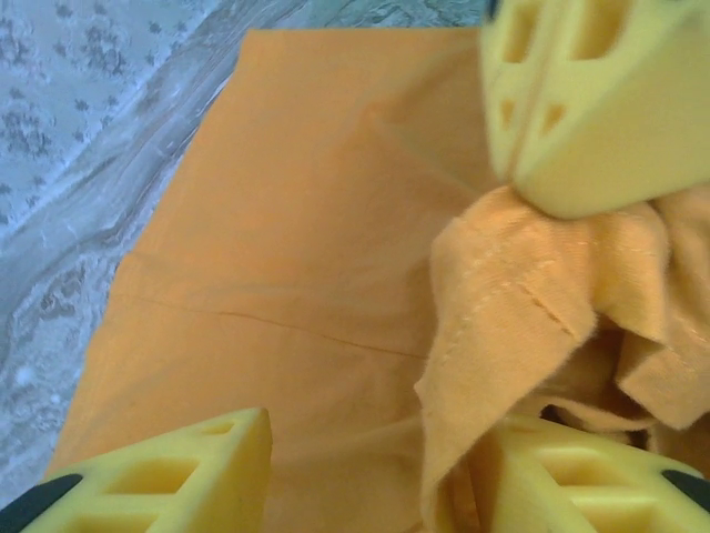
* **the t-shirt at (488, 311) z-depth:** 6.8 centimetres
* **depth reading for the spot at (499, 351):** 6.6 centimetres
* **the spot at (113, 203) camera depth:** 38.8 centimetres
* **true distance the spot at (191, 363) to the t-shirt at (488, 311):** 25.9 centimetres
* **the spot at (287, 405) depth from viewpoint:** 24.5 centimetres
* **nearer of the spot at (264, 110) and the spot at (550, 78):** The spot at (550, 78)
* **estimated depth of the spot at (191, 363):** 28.4 centimetres
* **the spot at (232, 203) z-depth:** 33.3 centimetres
